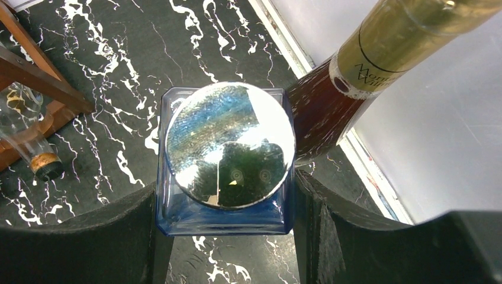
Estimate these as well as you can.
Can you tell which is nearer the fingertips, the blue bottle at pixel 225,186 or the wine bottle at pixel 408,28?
The blue bottle.
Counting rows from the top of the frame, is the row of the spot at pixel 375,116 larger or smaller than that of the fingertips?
Smaller.
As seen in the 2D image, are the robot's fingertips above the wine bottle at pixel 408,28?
No.
